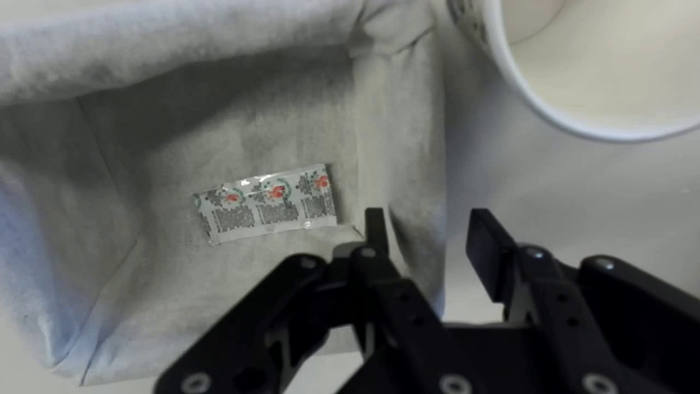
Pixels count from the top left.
At its longest, the printed packet at [267, 205] measures roughly 0.07 meters.
Width-wise, the printed packet at [267, 205] comes in at 0.03 meters.
The distance from the camera to the printed packet at [267, 205] is 0.22 meters.
In camera coordinates, the liner at [414, 126] has a depth of 0.13 meters.
